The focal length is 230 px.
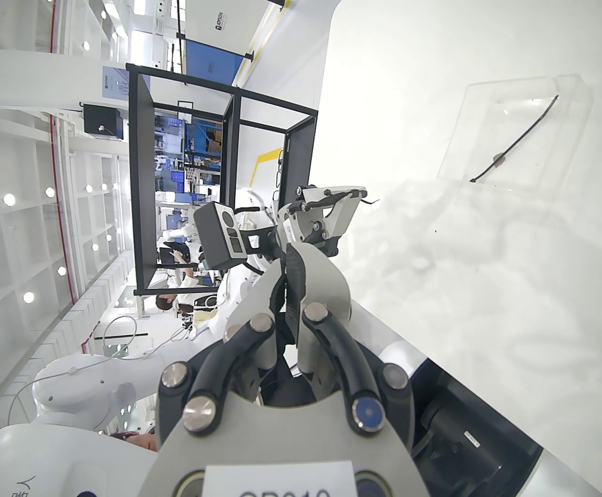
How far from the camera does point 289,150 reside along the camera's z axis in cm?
125.0

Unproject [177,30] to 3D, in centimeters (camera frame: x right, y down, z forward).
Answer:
(-195.7, -368.6, 340.7)

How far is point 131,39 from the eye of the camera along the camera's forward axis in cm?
359.8

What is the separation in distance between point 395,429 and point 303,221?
0.700ft

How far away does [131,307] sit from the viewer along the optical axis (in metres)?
4.465

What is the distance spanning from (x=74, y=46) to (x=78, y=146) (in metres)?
1.429

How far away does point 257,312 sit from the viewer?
91 millimetres

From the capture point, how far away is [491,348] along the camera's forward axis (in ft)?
0.734

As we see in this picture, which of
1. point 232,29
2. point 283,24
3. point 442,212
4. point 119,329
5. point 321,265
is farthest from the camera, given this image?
point 119,329

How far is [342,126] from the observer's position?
0.463m

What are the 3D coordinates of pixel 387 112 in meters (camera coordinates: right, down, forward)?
(0.154, -0.223, 0.353)

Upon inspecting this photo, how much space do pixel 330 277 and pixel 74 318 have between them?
466.9 centimetres

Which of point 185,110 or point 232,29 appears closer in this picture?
point 185,110

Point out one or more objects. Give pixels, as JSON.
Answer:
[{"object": "clear shallow tray", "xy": [476, 138]}]

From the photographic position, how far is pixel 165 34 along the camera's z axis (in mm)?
3579

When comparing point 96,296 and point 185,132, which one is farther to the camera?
point 185,132

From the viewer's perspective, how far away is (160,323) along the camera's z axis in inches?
167.74

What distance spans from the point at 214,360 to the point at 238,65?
5.361 metres
